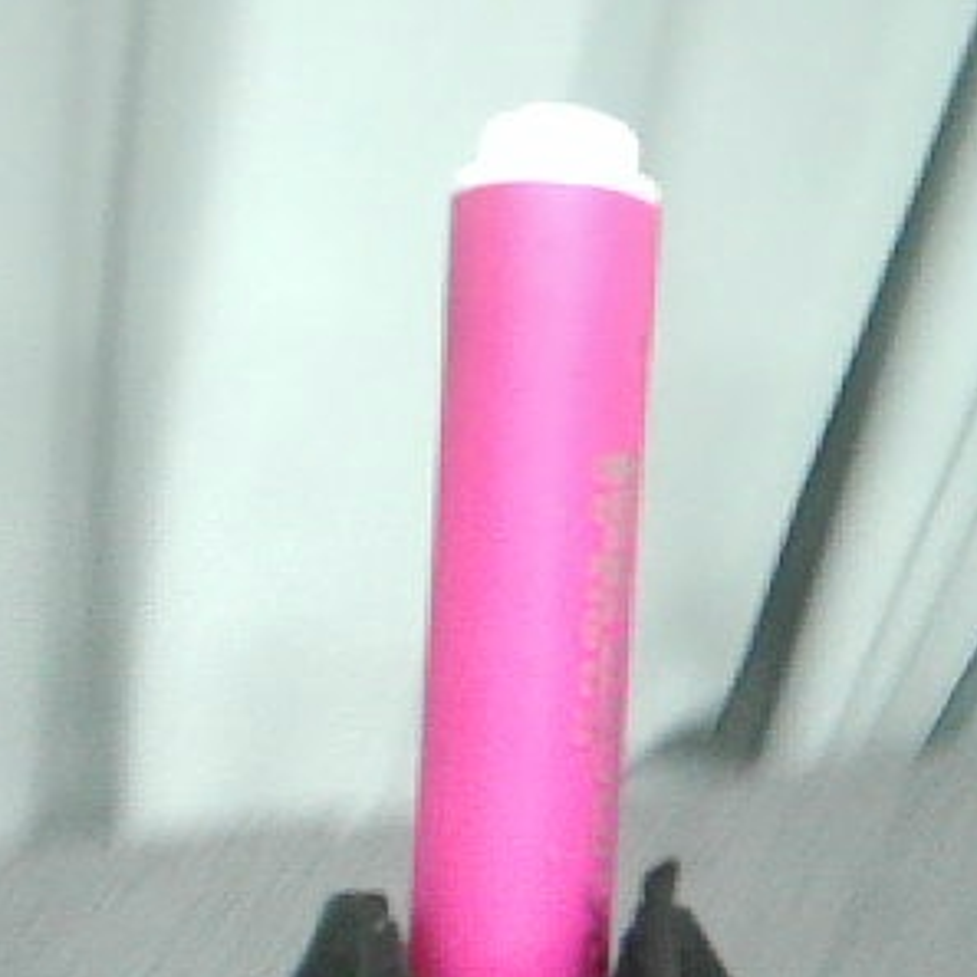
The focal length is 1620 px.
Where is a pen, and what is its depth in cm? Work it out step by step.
Location: (554, 238)
Opposite edges: (423, 756), (620, 768)
Size in the image = √((620 - 423)² + (768 - 756)²) = 197 px
Actual size ≈ 1.3 cm
Distance = focal length · actual size / size in the image = 1620 · 1.3 / 197 = 10.7 cm
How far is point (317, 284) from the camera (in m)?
0.368
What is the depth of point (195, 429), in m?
0.385
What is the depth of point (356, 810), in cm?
47.4
